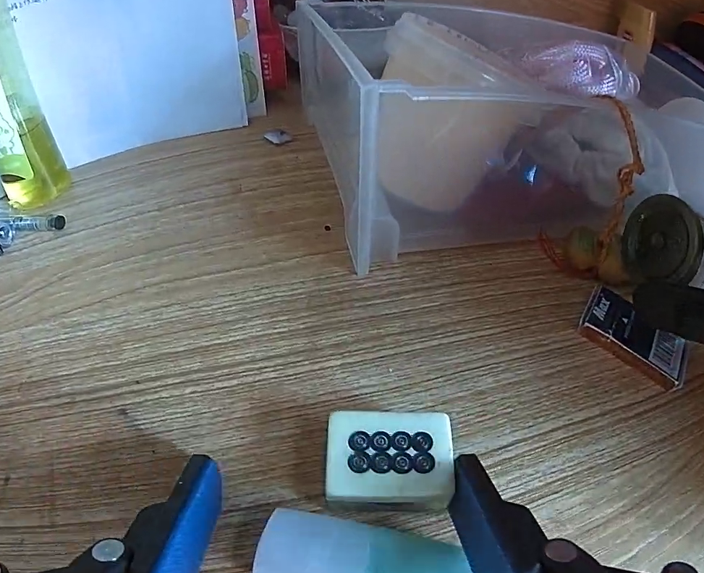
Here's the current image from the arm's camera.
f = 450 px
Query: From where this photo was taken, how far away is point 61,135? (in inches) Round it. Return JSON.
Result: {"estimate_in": 9}
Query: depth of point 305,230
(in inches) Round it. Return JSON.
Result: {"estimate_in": 8}
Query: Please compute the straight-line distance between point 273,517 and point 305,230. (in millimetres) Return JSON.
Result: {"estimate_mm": 125}
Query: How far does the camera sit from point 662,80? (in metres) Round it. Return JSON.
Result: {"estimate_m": 0.24}
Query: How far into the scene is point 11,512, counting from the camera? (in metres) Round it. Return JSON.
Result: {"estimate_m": 0.10}
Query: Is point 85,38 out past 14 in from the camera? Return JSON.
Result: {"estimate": false}
